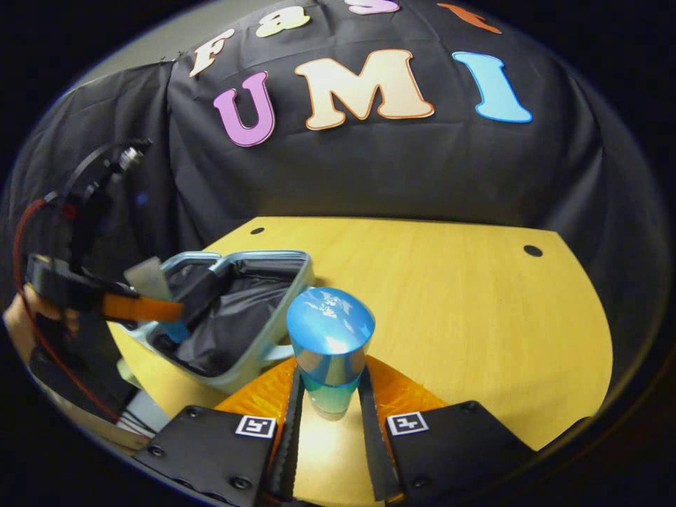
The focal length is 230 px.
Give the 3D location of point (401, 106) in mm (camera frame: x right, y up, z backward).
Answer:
(184, 473, -498)

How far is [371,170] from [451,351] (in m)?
0.582

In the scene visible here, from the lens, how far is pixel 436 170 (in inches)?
22.65

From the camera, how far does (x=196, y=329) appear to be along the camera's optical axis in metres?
0.361

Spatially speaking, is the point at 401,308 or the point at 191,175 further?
the point at 191,175

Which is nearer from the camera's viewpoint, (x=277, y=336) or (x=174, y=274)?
(x=277, y=336)

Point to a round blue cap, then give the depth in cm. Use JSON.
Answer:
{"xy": [329, 338], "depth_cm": 7.8}

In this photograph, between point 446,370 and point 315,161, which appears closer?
point 446,370

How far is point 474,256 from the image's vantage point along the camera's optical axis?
0.472m

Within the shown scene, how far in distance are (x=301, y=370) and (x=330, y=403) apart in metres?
0.044

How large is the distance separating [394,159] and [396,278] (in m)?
0.399

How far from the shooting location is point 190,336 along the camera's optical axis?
0.344 metres

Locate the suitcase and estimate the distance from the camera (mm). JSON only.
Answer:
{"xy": [260, 346], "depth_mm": 271}

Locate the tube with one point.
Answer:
(151, 282)

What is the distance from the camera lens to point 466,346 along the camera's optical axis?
0.278 m

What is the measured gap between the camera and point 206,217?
99.4 centimetres

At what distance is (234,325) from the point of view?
378 millimetres

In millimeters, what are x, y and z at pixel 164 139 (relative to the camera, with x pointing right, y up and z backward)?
(-830, 641, -714)

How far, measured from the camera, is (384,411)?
0.075 m

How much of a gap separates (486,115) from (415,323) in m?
0.648
